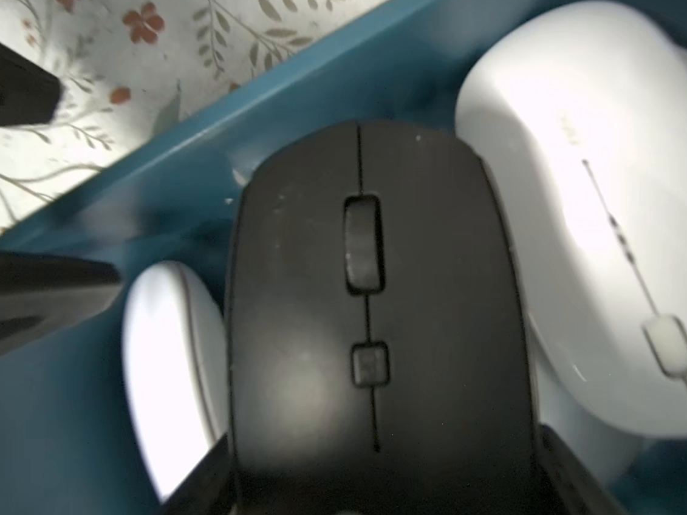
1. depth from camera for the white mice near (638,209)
Roughly 8 cm from the viewpoint.
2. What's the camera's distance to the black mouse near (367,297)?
It's 8 cm away.
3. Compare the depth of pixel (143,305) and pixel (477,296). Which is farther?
It's pixel (143,305).
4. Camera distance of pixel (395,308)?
It's roughly 7 cm from the lens.
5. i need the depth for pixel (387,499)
7 cm or so.
